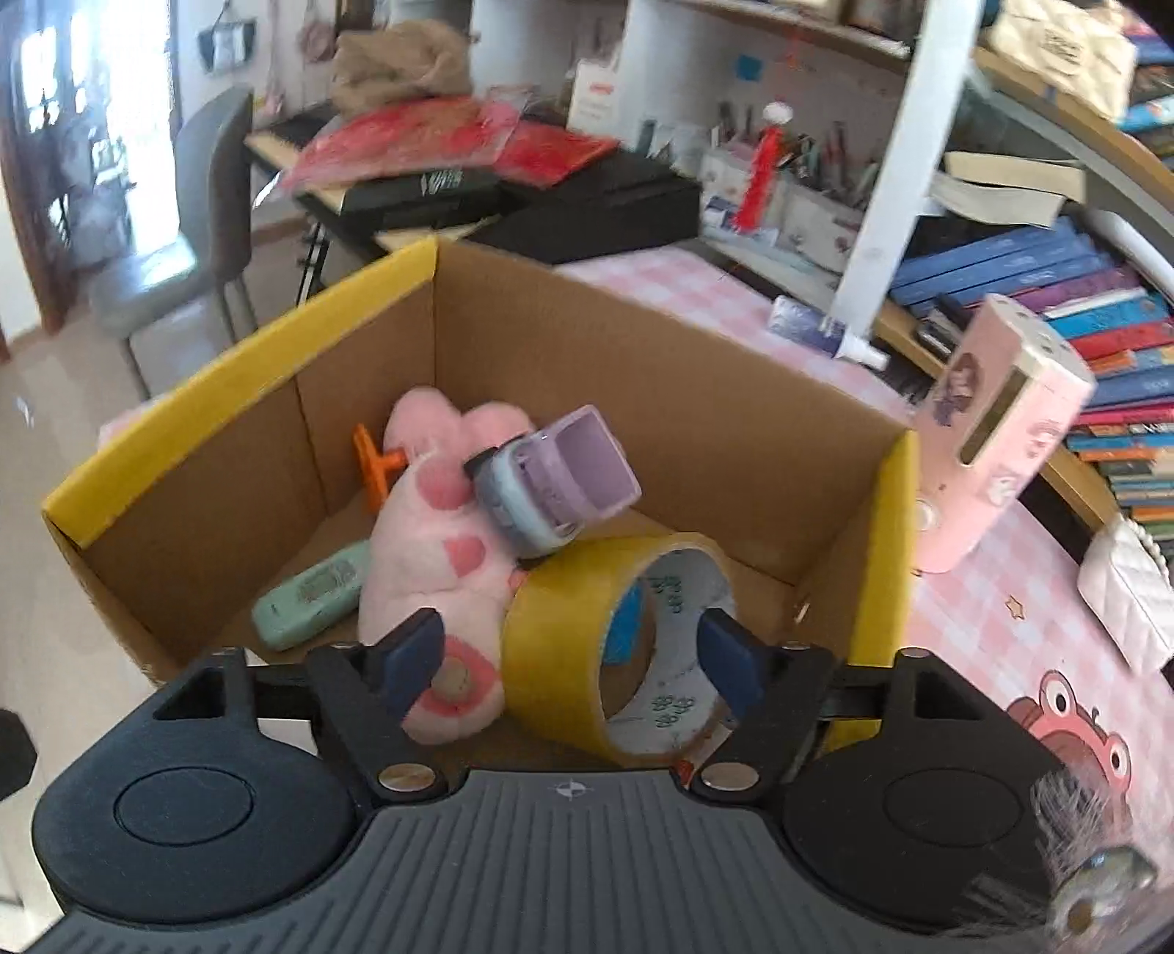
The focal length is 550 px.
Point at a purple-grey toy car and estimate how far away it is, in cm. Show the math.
Pixel: (551, 485)
Edges: (528, 433), (578, 532)
Size in the image = √((578 − 528)² + (532 − 433)²) = 111 px
Physical size ≈ 3.7 cm
Distance from the camera = focal length × physical size / size in the image = 550 × 3.7 / 111 = 18.3 cm
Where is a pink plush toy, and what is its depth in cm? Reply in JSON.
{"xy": [441, 558], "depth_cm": 17.7}
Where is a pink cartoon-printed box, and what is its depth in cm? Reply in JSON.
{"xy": [999, 434], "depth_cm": 21.3}
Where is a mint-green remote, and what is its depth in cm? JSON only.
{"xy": [312, 595], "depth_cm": 21.5}
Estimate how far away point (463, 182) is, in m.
0.469
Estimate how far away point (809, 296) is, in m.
0.531
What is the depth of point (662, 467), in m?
0.261
